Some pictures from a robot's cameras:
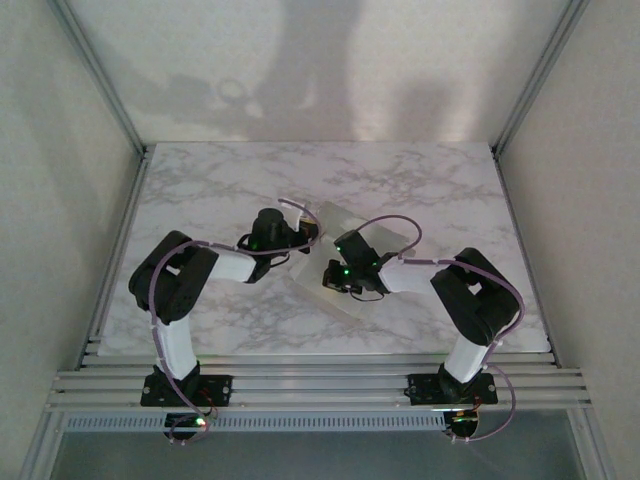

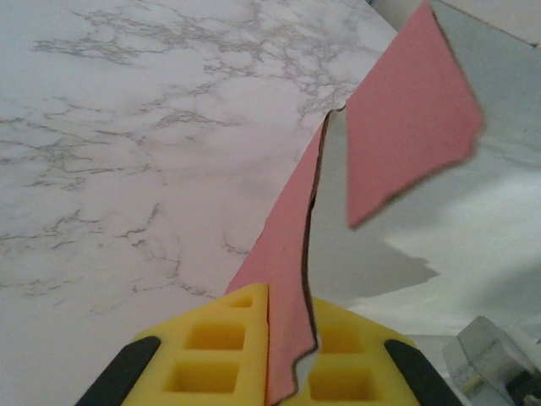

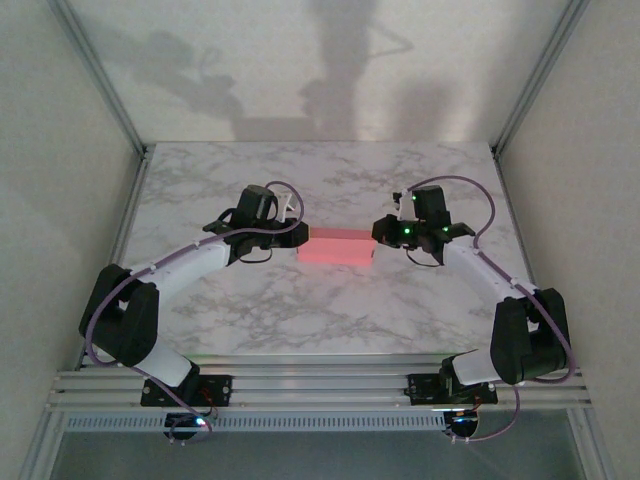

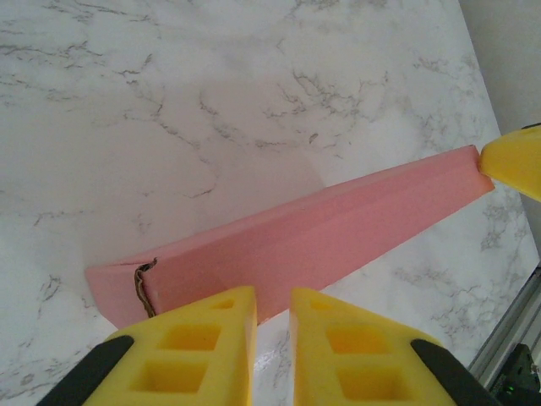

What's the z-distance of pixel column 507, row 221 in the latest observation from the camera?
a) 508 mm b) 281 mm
a) 508 mm
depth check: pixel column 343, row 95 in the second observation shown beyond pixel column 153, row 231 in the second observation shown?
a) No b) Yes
b) Yes
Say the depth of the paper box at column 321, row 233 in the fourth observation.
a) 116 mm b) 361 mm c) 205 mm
a) 116 mm
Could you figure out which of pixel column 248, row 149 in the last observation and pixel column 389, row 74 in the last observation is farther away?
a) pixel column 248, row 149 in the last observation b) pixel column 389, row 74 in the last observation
b) pixel column 389, row 74 in the last observation
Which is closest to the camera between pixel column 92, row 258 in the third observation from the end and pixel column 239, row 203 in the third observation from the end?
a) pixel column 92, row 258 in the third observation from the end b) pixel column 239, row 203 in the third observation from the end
a) pixel column 92, row 258 in the third observation from the end
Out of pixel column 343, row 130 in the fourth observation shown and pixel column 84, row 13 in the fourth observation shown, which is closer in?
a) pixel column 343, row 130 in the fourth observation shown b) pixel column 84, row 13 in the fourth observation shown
b) pixel column 84, row 13 in the fourth observation shown
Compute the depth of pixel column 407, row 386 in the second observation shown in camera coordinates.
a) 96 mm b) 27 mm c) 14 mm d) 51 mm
d) 51 mm
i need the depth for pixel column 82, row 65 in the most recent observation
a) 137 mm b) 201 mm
b) 201 mm
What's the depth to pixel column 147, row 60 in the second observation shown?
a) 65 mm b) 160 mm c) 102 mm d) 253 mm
d) 253 mm
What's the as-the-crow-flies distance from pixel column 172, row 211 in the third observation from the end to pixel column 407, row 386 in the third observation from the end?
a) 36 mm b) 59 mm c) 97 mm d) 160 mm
d) 160 mm
